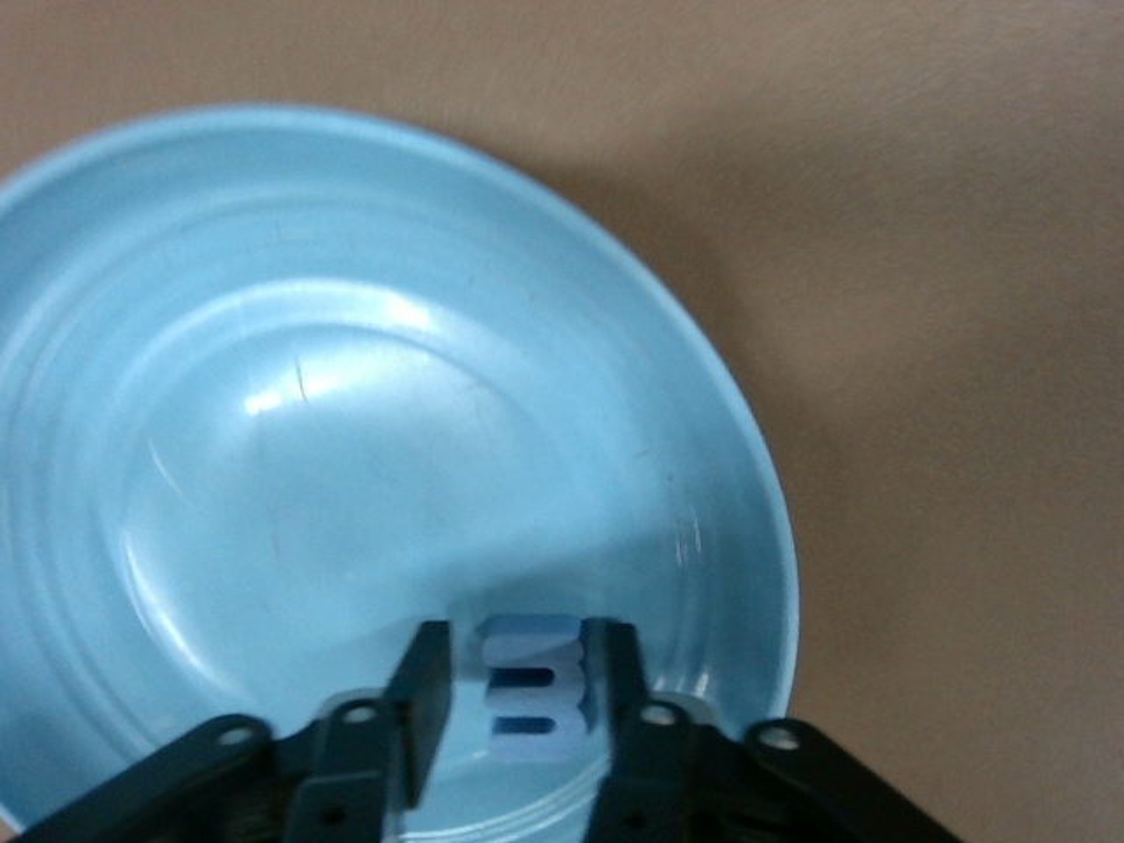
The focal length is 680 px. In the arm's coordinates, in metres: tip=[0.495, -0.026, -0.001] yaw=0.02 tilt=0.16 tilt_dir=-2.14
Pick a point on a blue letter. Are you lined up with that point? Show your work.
Blue letter: at (531, 689)
Where the gripper would land: (524, 686)
Offset right in the picture ≈ 0.003 m
Offset up in the picture ≈ 0.004 m
Picture right, in the arm's axes = (cos(yaw), sin(yaw)) = (cos(0.02), sin(0.02)) = (1.000, 0.020)
Picture up, in the arm's axes = (-sin(yaw), cos(yaw)) = (-0.020, 1.000)
Move = offset right * picture right + offset up * picture up = 0.003 * (1.000, 0.020) + 0.004 * (-0.020, 1.000) = (0.003, 0.004) m
Target = tip + move = (0.495, -0.026) + (0.003, 0.004) = (0.498, -0.022) m
Length of the move = sqrt(0.003^2 + 0.004^2) = 0.005 m
Lined up (within 0.02 m)? 0.005 < 0.02, so yes
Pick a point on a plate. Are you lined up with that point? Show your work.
Plate: at (352, 441)
Where the gripper would land: (524, 686)
Offset right in the picture ≈ -0.037 m
Offset up in the picture ≈ 0.061 m
Picture right, in the arm's axes = (cos(yaw), sin(yaw)) = (cos(0.02), sin(0.02)) = (1.000, 0.020)
Picture up, in the arm's axes = (-sin(yaw), cos(yaw)) = (-0.020, 1.000)
Move = offset right * picture right + offset up * picture up = -0.037 * (1.000, 0.020) + 0.061 * (-0.020, 1.000) = (-0.038, 0.060) m
Target = tip + move = (0.495, -0.026) + (-0.038, 0.060) = (0.457, 0.034) m
Length of the move = sqrt((-0.038)^2 + 0.060^2) = 0.071 m
Lined up (within 0.02 m)? 0.071 >= 0.02, so no
